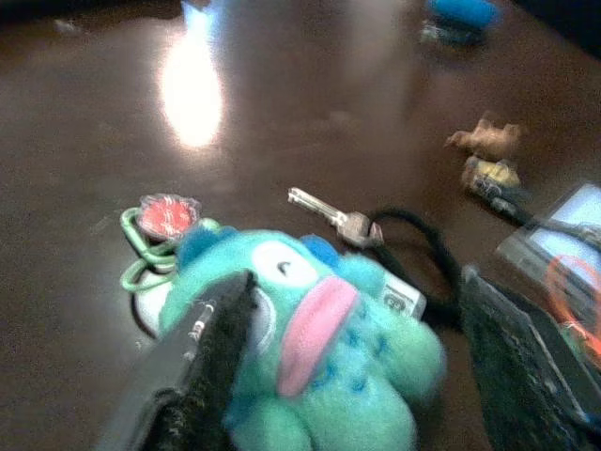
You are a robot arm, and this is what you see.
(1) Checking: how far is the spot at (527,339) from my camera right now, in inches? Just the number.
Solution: 3.0
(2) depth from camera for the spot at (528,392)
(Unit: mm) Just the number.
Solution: 73
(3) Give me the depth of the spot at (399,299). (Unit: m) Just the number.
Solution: 0.149
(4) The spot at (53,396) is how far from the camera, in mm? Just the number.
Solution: 120
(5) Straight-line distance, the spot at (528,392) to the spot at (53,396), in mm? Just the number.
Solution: 132
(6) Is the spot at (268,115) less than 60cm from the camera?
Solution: yes
